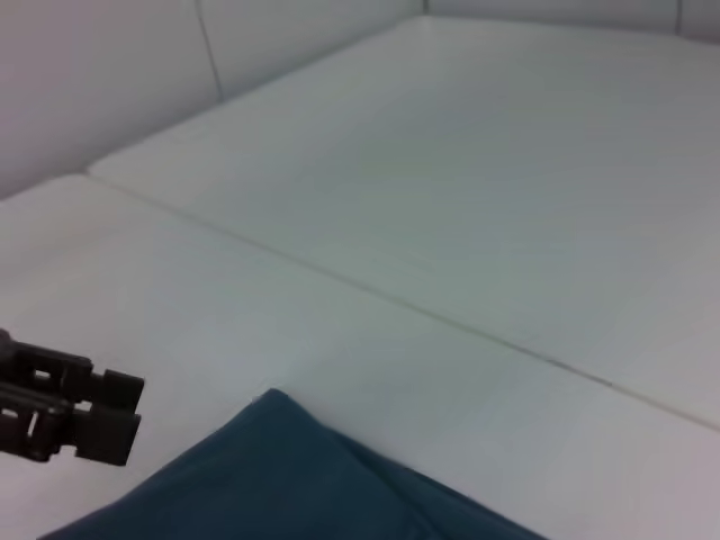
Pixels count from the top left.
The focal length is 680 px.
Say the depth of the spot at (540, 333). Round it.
16 inches.
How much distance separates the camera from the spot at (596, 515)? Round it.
12 inches.
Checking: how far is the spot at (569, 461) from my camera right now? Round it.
13 inches.
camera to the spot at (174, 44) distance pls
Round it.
33 inches.
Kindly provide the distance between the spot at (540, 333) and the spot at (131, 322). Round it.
11 inches.
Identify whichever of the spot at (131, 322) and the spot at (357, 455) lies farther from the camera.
The spot at (131, 322).
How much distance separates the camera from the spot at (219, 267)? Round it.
21 inches.
